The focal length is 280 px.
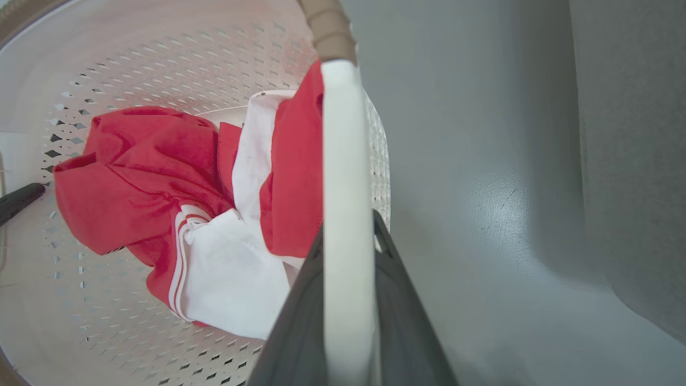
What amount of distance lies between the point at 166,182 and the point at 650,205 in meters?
0.309

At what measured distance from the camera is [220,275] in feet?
0.614

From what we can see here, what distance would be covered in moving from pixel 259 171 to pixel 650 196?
0.783 feet

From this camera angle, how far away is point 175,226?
192mm

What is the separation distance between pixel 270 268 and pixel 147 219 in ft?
0.315

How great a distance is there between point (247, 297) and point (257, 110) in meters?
0.128

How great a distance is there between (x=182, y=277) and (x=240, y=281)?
0.141ft

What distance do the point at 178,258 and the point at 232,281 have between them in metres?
0.043

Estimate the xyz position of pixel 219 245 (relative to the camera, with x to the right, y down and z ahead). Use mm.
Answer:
(-82, 35, 183)

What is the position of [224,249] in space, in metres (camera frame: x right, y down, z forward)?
(-0.079, 0.038, 0.184)

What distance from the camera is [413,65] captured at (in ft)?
0.922

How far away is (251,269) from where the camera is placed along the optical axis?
185mm

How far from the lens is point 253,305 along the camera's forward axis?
0.189 metres

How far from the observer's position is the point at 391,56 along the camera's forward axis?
284 millimetres

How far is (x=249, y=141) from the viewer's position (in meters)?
0.187

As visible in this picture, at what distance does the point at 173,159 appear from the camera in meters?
0.201

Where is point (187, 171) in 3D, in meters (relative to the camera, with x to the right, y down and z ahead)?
(-0.115, -0.016, 0.202)

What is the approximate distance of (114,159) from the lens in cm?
19.9

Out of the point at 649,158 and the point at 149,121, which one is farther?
the point at 149,121
